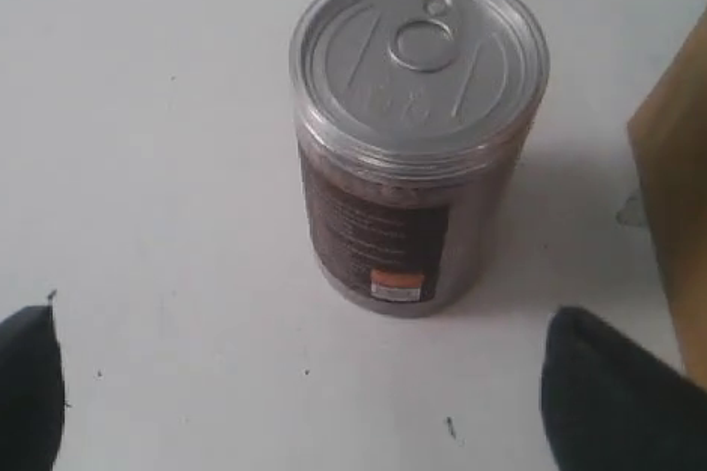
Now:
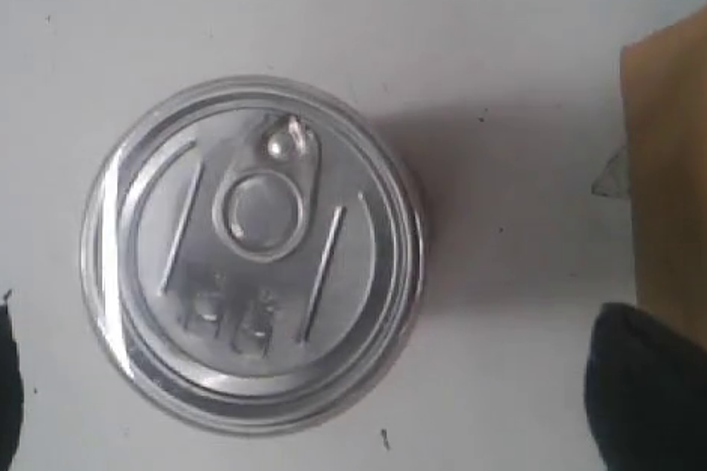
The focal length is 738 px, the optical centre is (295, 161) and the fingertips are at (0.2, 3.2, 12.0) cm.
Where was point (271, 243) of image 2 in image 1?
[429, 61]
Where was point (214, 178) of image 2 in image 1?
[386, 24]
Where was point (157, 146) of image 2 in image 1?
[336, 13]
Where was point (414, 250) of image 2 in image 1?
[538, 72]
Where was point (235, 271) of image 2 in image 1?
[401, 78]
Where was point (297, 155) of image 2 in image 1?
[448, 11]
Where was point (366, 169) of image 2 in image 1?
[499, 21]
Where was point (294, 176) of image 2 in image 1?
[446, 22]
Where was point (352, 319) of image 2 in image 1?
[490, 105]
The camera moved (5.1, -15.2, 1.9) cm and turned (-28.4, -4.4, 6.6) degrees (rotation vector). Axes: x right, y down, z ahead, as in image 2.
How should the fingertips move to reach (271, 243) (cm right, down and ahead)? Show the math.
Match in image 1: (429, 61)
Lens distortion: small
Without the rotation = (429, 61) rotated by (28.4, 4.4, -6.6) degrees = (488, -408)
Shift in y = -408 - 243 = -651 px
Pixels from centre = -408 - 161 = -569 px
Depth = (focal length * move down - pixels from centre * move ahead) / shift = (738 * (-15.2) - (-569) * 1.9) / (-651) = (-11217.6 - (-1081.1)) / (-651) = -10136.5 / (-651) = 15.6 cm
Right of the camera = (x - centre x) * depth / focal length = (271 - 295) * 15.6 / 738 = -0.5 cm
Down from the camera = (y - centre y) * depth / focal length = (243 - 161) * 15.6 / 738 = 1.7 cm
From the fingertips = (right, down, depth) - fingertips = (-0.5, 1.7, 15.6) - (0.2, 3.2, 12.0) = (-0.7, -1.5, 3.6) cm
If I closed now, would that point be between the fingertips? no
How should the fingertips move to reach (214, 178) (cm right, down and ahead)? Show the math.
Match in image 1: (386, 24)
Lens distortion: small
Without the rotation = (386, 24) rotated by (28.4, 4.4, -6.6) degrees = (432, -458)
Shift in y = -458 - 178 = -636 px
Pixels from centre = -458 - 161 = -619 px
Depth = (focal length * move down - pixels from centre * move ahead) / shift = (738 * (-15.2) - (-619) * 1.9) / (-636) = (-11217.6 - (-1176.1)) / (-636) = -10041.5 / (-636) = 15.8 cm
Right of the camera = (x - centre x) * depth / focal length = (214 - 295) * 15.8 / 738 = -1.7 cm
Down from the camera = (y - centre y) * depth / focal length = (178 - 161) * 15.8 / 738 = 0.4 cm
From the fingertips = (right, down, depth) - fingertips = (-1.7, 0.4, 15.8) - (0.2, 3.2, 12.0) = (-1.9, -2.8, 3.8) cm
If I closed now, would that point be between the fingertips? no
